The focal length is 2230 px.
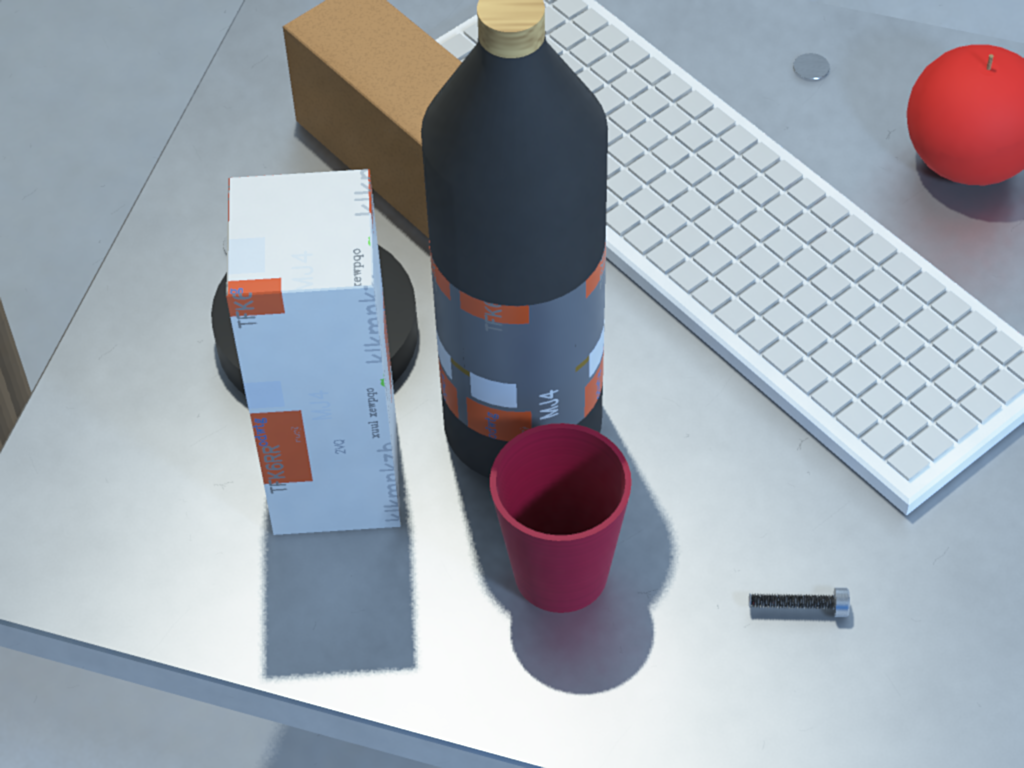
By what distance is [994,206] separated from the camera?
4.319 feet

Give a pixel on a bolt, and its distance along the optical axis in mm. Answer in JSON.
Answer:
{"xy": [806, 601], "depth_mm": 1147}

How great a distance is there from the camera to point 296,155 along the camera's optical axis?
1352mm

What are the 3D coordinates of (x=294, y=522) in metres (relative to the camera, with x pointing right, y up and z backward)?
(-0.115, -0.073, -1.181)

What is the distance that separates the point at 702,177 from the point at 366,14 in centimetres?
21.9

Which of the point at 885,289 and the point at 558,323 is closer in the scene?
the point at 558,323

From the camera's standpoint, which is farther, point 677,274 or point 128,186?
point 128,186

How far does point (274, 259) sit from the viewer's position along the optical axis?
1.037 metres

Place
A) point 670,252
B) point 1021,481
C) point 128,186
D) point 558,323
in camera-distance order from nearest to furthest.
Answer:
point 558,323, point 1021,481, point 670,252, point 128,186

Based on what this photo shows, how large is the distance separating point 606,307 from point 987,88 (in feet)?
0.821

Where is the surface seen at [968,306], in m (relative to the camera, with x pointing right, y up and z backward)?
(0.256, 0.044, -1.251)

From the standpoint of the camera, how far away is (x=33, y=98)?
2452 mm

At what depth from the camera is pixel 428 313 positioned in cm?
127.7

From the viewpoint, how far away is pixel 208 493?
1207 millimetres

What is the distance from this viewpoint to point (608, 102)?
1.349m

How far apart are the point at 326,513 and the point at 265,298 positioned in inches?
7.22

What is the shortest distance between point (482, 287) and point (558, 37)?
0.354 meters

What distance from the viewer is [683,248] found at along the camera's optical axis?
1280 millimetres

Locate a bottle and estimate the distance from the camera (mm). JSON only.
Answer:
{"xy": [516, 237], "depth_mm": 1040}
